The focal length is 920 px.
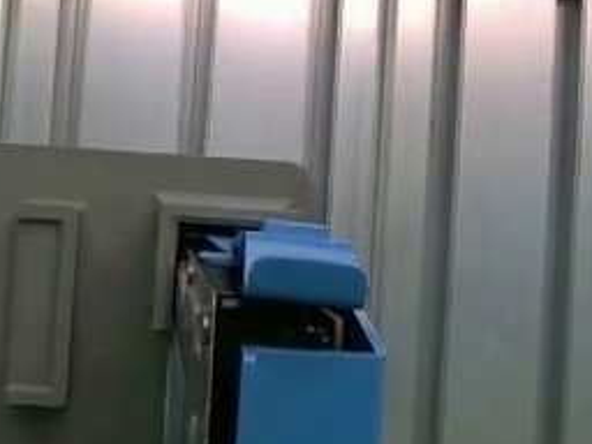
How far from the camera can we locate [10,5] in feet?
0.90

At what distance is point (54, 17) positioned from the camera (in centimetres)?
27.5

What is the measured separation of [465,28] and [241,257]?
0.602ft

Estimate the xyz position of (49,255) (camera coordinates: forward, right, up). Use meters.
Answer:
(0.263, -0.072, -0.010)

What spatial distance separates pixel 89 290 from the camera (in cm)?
26.9

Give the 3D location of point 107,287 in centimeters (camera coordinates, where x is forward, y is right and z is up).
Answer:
(27.0, -5.6, -1.9)

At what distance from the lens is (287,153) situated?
0.29 metres

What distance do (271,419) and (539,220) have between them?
196 mm

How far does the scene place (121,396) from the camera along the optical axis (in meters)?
0.27

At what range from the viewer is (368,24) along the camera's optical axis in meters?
0.29

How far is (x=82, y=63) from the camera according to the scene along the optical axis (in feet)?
0.91

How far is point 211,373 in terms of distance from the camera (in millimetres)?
127

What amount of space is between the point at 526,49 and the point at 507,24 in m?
0.01

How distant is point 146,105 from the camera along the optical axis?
279 mm

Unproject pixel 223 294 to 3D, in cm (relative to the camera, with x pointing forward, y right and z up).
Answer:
(13.0, -1.0, -1.0)
